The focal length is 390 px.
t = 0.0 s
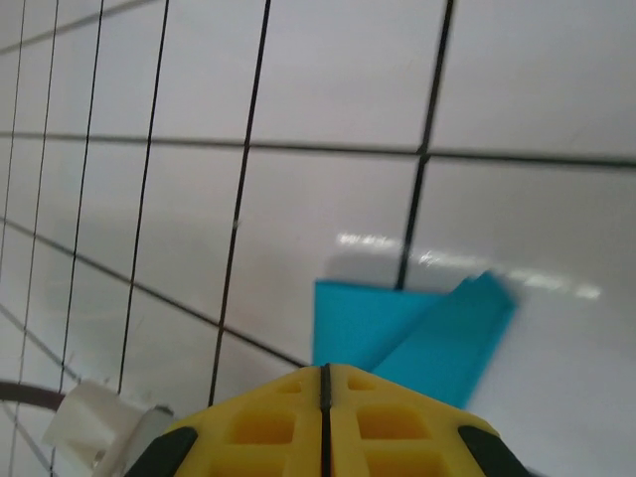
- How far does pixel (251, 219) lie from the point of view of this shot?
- 20.4 centimetres
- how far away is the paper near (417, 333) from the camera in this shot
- 14.6 centimetres
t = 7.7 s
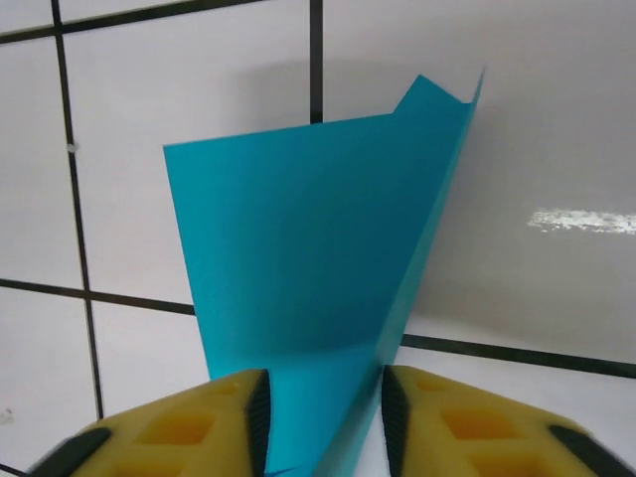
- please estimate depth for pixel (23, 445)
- 19.1 centimetres
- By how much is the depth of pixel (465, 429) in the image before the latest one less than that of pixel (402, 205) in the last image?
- 3.2 centimetres
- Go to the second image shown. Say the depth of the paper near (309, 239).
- 9.7 centimetres
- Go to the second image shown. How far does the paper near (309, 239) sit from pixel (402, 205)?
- 2.4 centimetres
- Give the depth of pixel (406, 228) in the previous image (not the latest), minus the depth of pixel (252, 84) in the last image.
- 3.4 centimetres
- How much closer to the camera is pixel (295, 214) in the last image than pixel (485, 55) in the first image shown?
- 3.8 centimetres
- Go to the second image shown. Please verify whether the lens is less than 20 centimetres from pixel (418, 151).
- Yes
